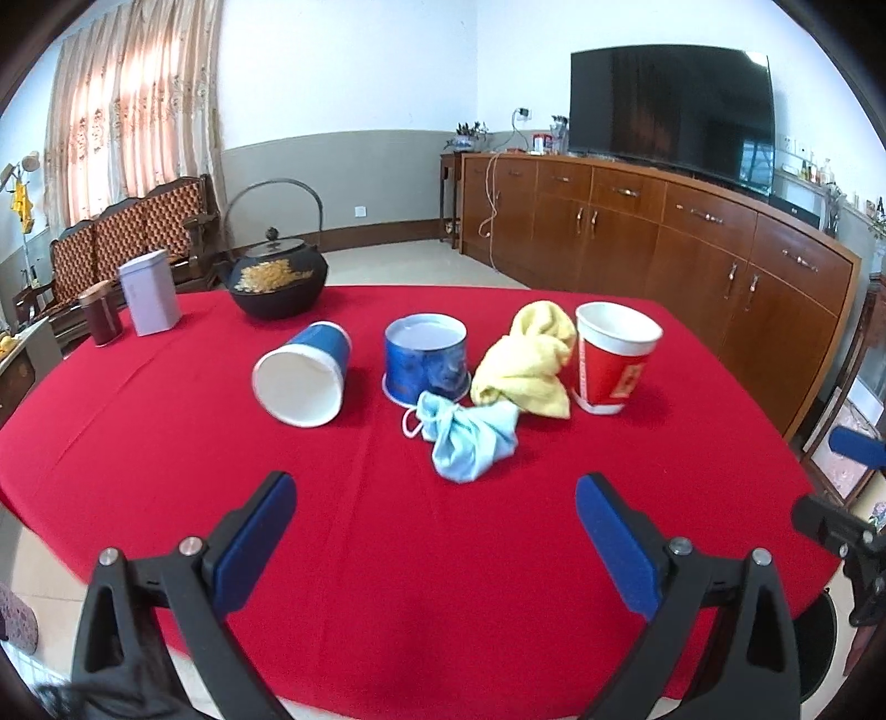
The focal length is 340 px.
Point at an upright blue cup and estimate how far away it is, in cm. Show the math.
Pixel: (427, 358)
Edge pixels: (384, 363), (466, 358)
Span in pixels = sqrt((466 - 384)^2 + (363 - 358)^2) = 82 px
Physical span ≈ 6.8 cm
Depth = focal length * physical span / span in pixels = 340 * 6.8 / 82 = 28.2 cm
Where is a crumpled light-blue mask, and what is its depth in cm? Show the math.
Pixel: (471, 438)
Edge pixels: (422, 435), (517, 445)
Span in pixels = sqrt((517 - 422)^2 + (445 - 435)^2) = 96 px
Physical span ≈ 6.6 cm
Depth = focal length * physical span / span in pixels = 340 * 6.6 / 96 = 23.4 cm
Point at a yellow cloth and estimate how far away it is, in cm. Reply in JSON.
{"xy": [529, 360], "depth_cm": 24.9}
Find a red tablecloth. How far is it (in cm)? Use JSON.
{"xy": [388, 554], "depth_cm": 17.3}
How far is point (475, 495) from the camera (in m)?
0.208
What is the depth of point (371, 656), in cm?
12.2
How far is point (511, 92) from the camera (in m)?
1.814
